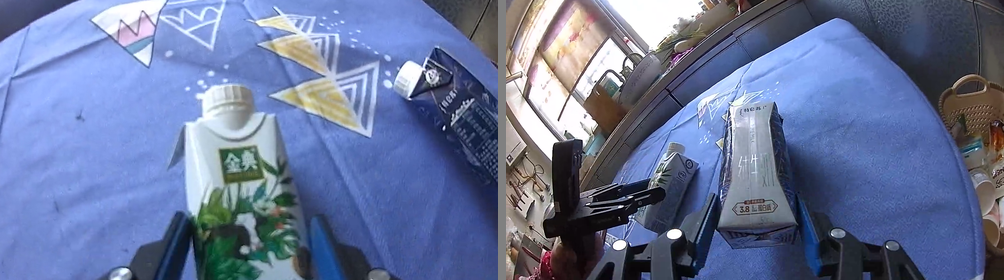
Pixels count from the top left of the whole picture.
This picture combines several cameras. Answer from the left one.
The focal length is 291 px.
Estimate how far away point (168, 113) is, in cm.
20.1
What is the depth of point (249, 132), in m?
0.134
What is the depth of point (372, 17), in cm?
25.5
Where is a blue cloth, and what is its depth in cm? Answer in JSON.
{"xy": [56, 137], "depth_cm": 18.9}
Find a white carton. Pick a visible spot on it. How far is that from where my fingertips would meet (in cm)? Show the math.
Where the fingertips would meet: at (249, 229), depth ≈ 13.1 cm
White carton: at (245, 195), depth ≈ 11.9 cm
Forward = object depth − fingertip depth = 11.9 − 13.1 = -1.2 cm
Right of the fingertips ≈ -0.2 cm
Down from the fingertips ≈ -1.8 cm
Straight-line distance = √(forward² + right² + down²) = √((-1.2)² + (-0.2)² + (-1.8)²) = 2.2 cm
